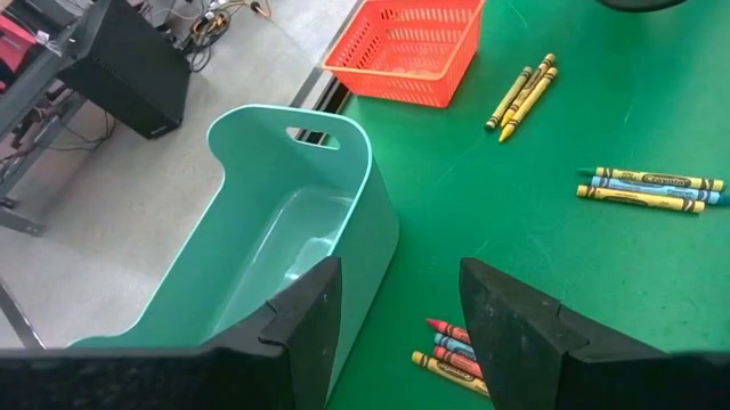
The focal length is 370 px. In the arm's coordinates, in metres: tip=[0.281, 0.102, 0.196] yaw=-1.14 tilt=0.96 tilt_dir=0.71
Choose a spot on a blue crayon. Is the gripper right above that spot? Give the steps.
Blue crayon: at (460, 347)
Going straight down, the gripper lands at: (486, 369)
Error right in the image ≈ -0.016 m
Error up in the image ≈ 0.015 m
Image right, in the arm's axes = (cos(yaw), sin(yaw)) = (cos(-1.14), sin(-1.14)) = (0.418, -0.909)
Image up, in the arm's axes = (-sin(yaw), cos(yaw)) = (0.909, 0.418)
Move = error right × image right + error up × image up = -0.016 × (0.418, -0.909) + 0.015 × (0.909, 0.418) = (0.007, 0.021) m
Target = tip + move = (0.281, 0.102) + (0.007, 0.021) = (0.288, 0.123) m
Length of the move = √(0.007² + 0.021²) = 0.022 m
Lined up (within 0.02 m)? 0.022 ≥ 0.02, so no
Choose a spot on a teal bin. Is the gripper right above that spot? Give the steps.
Teal bin: at (300, 210)
Going straight down, the gripper lands at: (486, 369)
Error right in the image ≈ -0.166 m
Error up in the image ≈ 0.168 m
Image right, in the arm's axes = (cos(yaw), sin(yaw)) = (cos(-1.14), sin(-1.14)) = (0.418, -0.909)
Image up, in the arm's axes = (-sin(yaw), cos(yaw)) = (0.909, 0.418)
Move = error right × image right + error up × image up = -0.166 × (0.418, -0.909) + 0.168 × (0.909, 0.418) = (0.083, 0.221) m
Target = tip + move = (0.281, 0.102) + (0.083, 0.221) = (0.364, 0.323) m
Length of the move = √(0.083² + 0.221²) = 0.236 m
Lined up (within 0.02 m)? 0.236 ≥ 0.02, so no
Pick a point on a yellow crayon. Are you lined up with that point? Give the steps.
Yellow crayon: at (607, 194)
Going straight down, the gripper lands at: (486, 369)
Error right in the image ≈ 0.112 m
Error up in the image ≈ 0.118 m
Image right, in the arm's axes = (cos(yaw), sin(yaw)) = (cos(-1.14), sin(-1.14)) = (0.418, -0.909)
Image up, in the arm's axes = (-sin(yaw), cos(yaw)) = (0.909, 0.418)
Move = error right × image right + error up × image up = 0.112 × (0.418, -0.909) + 0.118 × (0.909, 0.418) = (0.154, -0.052) m
Target = tip + move = (0.281, 0.102) + (0.154, -0.052) = (0.435, 0.050) m
Length of the move = √(0.154² + (-0.052)²) = 0.163 m
Lined up (within 0.02 m)? 0.163 ≥ 0.02, so no
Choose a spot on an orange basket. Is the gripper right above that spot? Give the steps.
Orange basket: at (402, 52)
Going straight down, the gripper lands at: (486, 369)
Error right in the image ≈ -0.039 m
Error up in the image ≈ 0.360 m
Image right, in the arm's axes = (cos(yaw), sin(yaw)) = (cos(-1.14), sin(-1.14)) = (0.418, -0.909)
Image up, in the arm's axes = (-sin(yaw), cos(yaw)) = (0.909, 0.418)
Move = error right × image right + error up × image up = -0.039 × (0.418, -0.909) + 0.360 × (0.909, 0.418) = (0.311, 0.186) m
Target = tip + move = (0.281, 0.102) + (0.311, 0.186) = (0.592, 0.288) m
Length of the move = √(0.311² + 0.186²) = 0.362 m
Lined up (within 0.02 m)? 0.362 ≥ 0.02, so no
